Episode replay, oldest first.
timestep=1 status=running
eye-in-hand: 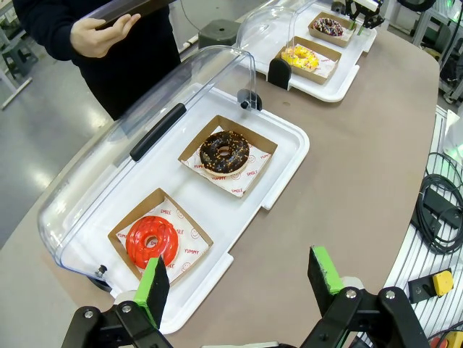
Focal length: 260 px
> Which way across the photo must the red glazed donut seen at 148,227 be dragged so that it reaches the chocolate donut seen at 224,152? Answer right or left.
right
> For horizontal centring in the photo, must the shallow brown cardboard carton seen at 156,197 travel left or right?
right
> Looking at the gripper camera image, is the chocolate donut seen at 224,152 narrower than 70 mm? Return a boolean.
false
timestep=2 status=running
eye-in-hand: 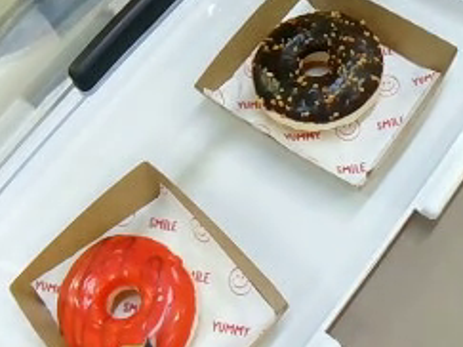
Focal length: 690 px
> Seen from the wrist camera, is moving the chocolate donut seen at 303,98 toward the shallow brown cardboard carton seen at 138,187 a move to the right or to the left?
left
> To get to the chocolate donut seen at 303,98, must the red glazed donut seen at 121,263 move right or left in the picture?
right
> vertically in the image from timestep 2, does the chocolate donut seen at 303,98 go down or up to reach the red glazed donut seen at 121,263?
down
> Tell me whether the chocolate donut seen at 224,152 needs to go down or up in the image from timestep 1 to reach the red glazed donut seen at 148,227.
down
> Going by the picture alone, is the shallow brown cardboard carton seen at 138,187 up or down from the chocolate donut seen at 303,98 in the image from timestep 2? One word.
down
